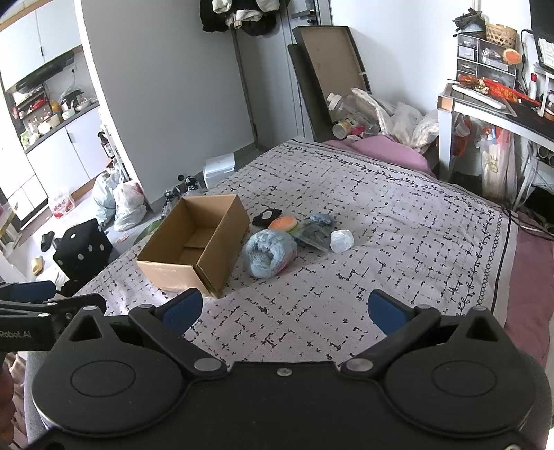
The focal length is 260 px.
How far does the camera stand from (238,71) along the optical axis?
4.986ft

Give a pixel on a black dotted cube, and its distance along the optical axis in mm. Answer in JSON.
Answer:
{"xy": [83, 254], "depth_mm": 1025}

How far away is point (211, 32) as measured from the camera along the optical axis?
1225 millimetres

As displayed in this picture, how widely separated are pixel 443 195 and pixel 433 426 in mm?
619

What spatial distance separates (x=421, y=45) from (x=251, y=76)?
113.9cm

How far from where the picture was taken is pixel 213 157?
169.0 cm

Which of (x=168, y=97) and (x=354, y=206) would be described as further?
(x=168, y=97)

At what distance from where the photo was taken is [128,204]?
137.1cm

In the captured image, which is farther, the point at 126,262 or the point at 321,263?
the point at 126,262

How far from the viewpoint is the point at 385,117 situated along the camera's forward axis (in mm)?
772

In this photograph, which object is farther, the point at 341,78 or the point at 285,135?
the point at 285,135

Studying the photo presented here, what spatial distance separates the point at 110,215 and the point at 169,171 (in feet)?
1.75

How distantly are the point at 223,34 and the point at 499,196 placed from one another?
1738mm

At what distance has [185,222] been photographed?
0.57m

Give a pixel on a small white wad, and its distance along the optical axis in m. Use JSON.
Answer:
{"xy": [341, 240], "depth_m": 0.463}

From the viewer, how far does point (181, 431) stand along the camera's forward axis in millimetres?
34

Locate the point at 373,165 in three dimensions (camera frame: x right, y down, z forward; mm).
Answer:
(246, -171, 672)

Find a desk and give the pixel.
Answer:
(501, 117)

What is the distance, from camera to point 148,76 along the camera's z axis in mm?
1119

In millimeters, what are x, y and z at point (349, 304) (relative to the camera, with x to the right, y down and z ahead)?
(104, 122, 392)
